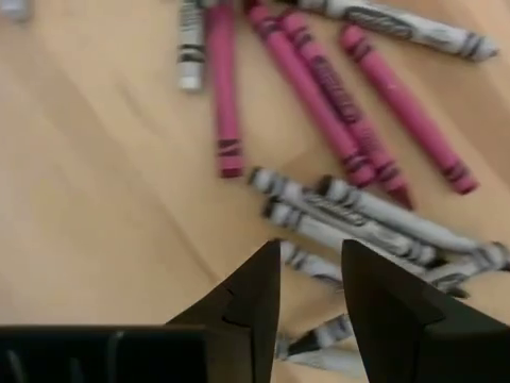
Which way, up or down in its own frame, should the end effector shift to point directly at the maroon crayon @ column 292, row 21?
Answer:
For pointing at the maroon crayon @ column 292, row 21, the required vertical shift in the end effector's frame is up.
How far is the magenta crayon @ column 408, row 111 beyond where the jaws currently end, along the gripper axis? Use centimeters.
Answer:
About 4.2 cm along the axis.
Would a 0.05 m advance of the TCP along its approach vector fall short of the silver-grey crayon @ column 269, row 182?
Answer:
no
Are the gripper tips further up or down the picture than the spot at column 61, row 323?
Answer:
The gripper tips are further up in the picture.
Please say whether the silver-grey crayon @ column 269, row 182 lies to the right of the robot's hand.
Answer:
no
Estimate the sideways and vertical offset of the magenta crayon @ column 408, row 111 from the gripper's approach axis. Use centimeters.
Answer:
Move the gripper 3.9 cm to the right and 3.9 cm up.
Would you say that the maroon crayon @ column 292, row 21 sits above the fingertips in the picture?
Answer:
Yes.
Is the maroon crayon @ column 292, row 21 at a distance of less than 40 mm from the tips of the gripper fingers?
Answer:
no
